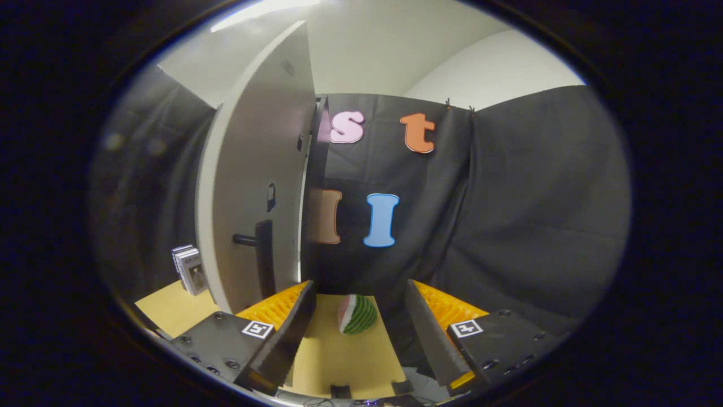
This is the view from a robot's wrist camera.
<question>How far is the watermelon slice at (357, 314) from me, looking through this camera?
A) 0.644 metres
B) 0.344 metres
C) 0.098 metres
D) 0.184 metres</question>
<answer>A</answer>
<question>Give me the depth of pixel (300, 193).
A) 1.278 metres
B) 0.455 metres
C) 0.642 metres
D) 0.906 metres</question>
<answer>B</answer>
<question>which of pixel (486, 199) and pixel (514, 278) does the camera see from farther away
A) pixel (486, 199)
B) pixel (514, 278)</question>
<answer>A</answer>
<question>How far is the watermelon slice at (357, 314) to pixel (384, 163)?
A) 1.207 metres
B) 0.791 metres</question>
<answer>B</answer>
